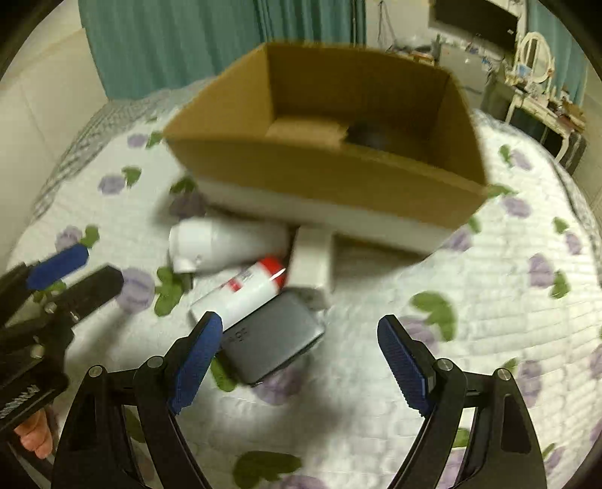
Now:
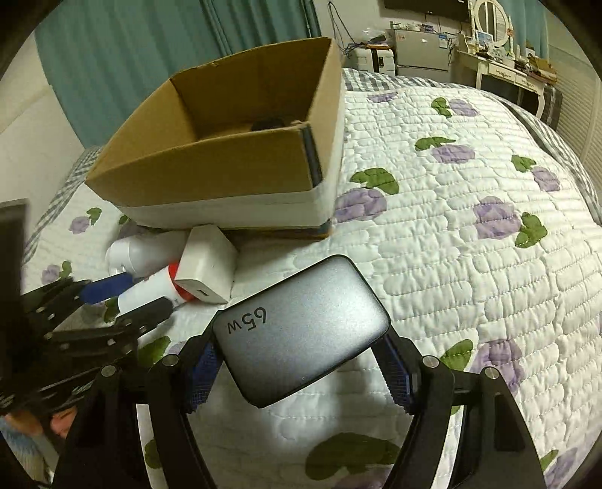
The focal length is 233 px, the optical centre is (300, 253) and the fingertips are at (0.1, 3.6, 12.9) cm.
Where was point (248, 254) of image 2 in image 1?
[347, 262]
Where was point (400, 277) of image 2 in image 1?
[482, 306]
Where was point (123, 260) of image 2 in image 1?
[201, 249]
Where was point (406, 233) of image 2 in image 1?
[485, 270]
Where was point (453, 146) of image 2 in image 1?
[518, 199]
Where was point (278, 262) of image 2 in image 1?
[385, 277]
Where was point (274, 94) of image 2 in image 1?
[369, 101]
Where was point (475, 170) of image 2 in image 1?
[531, 226]
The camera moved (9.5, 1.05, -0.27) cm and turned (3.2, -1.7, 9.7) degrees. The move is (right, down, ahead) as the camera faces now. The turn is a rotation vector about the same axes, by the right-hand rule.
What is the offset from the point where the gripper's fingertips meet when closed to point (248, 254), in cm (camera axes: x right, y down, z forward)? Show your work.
Same point in image 1: (347, 262)
Lens distortion: small
With the camera's turn undone = (347, 262) rotated by (-3.2, 1.7, -9.7) degrees = (356, 266)
Disparity in x = 356 - 248 = 108 px
Pixels from centre = 356 - 300 = 56 px
Depth = (focal length * move right - pixels from centre * move ahead) / disparity = (233 * 9.5 - 56 * (-0.27)) / 108 = (2213.5 - (-15.12)) / 108 = 2228.62 / 108 = 20.6 cm
Right of the camera ≈ -4.7 cm
Down from the camera ≈ 0.2 cm
From the fingertips = (right, down, depth) - fingertips = (-4.7, 0.2, 20.6) - (0.1, 3.6, 12.9) = (-4.8, -3.4, 7.7) cm
If I closed now, would that point be between the fingertips? no
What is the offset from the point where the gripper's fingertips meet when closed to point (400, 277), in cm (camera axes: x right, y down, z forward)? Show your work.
Same point in image 1: (482, 306)
Lens distortion: too large to triangulate
Depth ≈ 14.2 cm
Right of the camera ≈ 6.6 cm
Down from the camera ≈ 1.6 cm
From the fingertips = (right, down, depth) - fingertips = (6.6, 1.6, 14.2) - (0.1, 3.6, 12.9) = (6.5, -2.0, 1.3) cm
If I closed now, would that point be between the fingertips? no
